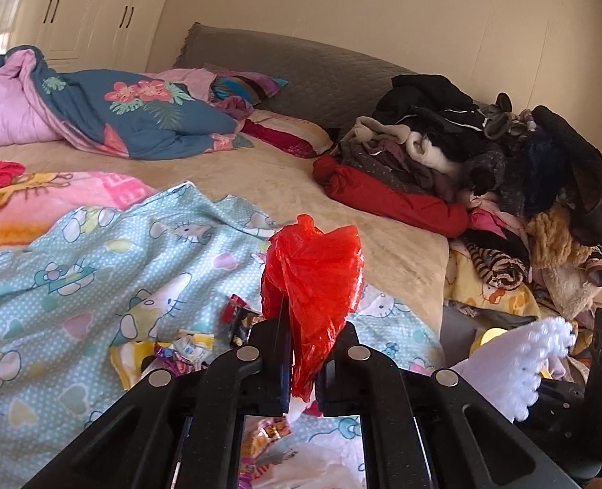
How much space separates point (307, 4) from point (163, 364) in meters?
2.110

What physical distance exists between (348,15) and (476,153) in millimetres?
1313

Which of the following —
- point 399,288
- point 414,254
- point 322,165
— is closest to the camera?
point 399,288

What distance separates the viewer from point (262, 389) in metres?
0.071

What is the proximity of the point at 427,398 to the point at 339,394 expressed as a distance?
1.02 inches

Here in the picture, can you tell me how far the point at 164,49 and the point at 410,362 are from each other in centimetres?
295.6

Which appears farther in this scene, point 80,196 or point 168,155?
point 168,155

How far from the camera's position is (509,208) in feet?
2.371

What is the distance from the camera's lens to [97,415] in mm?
156

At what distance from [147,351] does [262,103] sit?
5.259 feet

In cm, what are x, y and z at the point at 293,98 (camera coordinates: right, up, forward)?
(-4.2, 83.3, 145.4)

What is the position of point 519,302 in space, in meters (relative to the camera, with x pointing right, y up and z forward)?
(0.756, -0.210, 0.743)

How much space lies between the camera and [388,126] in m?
0.902

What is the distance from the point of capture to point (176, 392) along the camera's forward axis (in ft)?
0.215

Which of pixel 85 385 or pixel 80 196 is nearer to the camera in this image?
pixel 85 385

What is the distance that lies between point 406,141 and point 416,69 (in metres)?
0.856

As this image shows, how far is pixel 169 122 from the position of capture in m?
0.697

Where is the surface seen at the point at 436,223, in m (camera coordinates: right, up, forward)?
(0.430, 0.065, 0.819)

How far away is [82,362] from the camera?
0.593 ft

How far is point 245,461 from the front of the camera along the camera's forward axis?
146mm

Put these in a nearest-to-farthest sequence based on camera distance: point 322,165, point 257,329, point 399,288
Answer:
point 257,329 < point 399,288 < point 322,165

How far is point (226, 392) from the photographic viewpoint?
0.206 ft
